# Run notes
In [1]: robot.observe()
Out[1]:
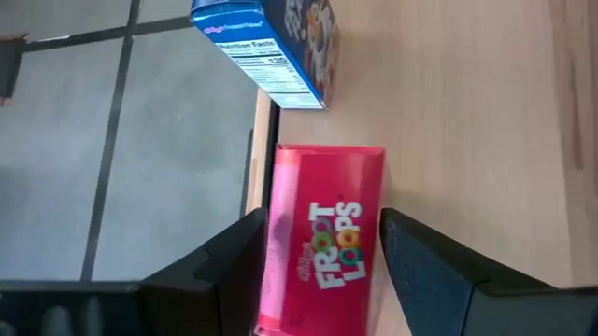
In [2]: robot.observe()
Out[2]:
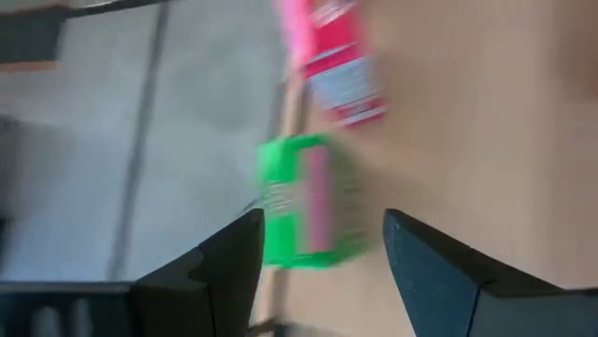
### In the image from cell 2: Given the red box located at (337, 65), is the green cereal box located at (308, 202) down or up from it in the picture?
down

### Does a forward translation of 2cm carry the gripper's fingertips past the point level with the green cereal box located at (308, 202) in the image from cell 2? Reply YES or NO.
NO

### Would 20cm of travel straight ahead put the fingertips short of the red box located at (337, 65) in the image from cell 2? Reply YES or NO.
NO

